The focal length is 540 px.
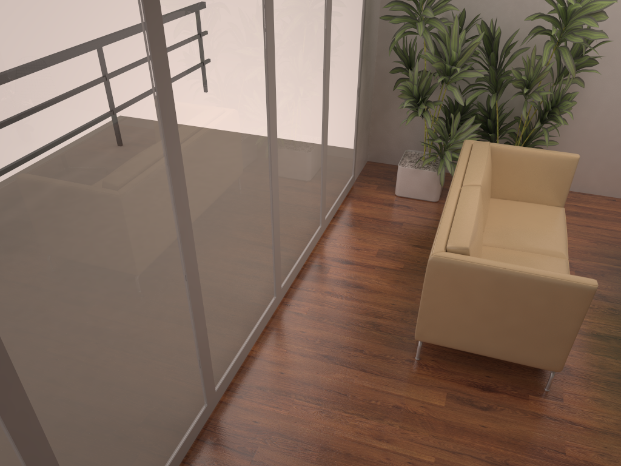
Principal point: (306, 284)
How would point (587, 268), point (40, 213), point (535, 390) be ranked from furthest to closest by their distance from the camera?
point (587, 268) → point (535, 390) → point (40, 213)

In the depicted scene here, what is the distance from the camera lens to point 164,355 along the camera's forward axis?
2395mm

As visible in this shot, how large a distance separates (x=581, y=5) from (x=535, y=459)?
3189mm

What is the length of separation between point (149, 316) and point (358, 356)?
5.29ft

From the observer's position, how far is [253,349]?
3.48m

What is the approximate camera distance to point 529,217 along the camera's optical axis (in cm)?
403

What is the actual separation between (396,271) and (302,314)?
0.90m

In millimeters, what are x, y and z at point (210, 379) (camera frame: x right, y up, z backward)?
(-526, -515, -2919)

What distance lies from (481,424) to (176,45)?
2.45 m

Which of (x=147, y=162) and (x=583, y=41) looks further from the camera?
(x=583, y=41)

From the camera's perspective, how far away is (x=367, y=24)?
4.62m

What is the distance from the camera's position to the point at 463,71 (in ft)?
13.9

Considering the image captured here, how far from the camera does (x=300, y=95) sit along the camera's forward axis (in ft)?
11.1

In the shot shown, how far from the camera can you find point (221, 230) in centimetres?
269

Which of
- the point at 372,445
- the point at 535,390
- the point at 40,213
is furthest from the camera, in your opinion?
the point at 535,390

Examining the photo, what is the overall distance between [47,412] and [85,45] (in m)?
1.14

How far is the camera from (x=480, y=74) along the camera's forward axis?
4128 millimetres

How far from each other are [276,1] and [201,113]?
3.03ft

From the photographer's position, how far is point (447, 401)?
315cm

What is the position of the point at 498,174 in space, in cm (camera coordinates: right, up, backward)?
(153, 88, -425)

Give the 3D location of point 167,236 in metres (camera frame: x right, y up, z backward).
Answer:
(-0.57, 0.20, -2.21)

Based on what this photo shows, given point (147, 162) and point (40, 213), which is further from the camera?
point (147, 162)

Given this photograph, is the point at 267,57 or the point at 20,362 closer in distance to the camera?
the point at 20,362
